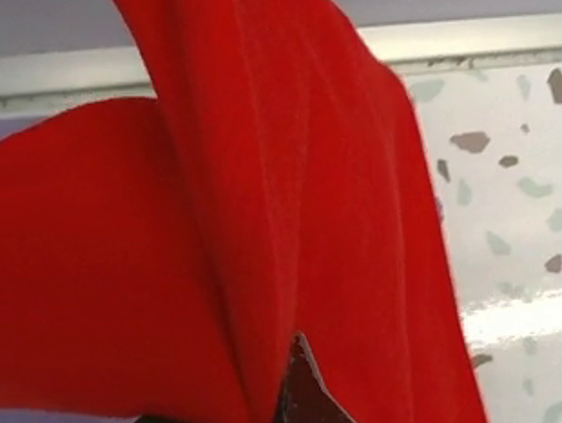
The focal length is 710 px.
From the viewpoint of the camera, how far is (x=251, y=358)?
9.7 centimetres

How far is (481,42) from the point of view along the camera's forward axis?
384 mm

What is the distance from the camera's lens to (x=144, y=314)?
0.336 ft

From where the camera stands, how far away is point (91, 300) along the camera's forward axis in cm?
10.5

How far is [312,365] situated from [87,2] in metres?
0.256

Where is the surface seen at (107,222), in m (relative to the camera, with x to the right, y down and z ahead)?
(-0.027, 0.002, 0.110)

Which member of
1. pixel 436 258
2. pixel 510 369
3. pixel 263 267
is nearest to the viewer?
pixel 263 267

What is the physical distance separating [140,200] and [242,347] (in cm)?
3.0

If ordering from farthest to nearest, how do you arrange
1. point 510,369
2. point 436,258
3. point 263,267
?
point 510,369
point 436,258
point 263,267

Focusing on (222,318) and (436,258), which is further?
(436,258)

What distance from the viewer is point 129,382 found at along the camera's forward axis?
0.100 meters

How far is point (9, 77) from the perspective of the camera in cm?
35.6

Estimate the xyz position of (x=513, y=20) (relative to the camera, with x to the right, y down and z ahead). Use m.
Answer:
(0.130, -0.106, 0.390)

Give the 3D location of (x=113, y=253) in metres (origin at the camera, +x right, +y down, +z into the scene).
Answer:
(-0.025, 0.006, 0.107)

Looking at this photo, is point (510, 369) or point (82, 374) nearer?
point (82, 374)

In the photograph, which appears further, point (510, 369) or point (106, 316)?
point (510, 369)

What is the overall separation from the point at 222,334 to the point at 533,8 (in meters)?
0.346

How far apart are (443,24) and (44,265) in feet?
1.058

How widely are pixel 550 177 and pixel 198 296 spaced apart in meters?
0.310

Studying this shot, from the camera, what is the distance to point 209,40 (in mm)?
109

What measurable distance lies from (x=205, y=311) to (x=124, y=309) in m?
0.012

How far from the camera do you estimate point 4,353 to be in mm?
108

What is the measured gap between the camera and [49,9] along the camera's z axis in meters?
0.325
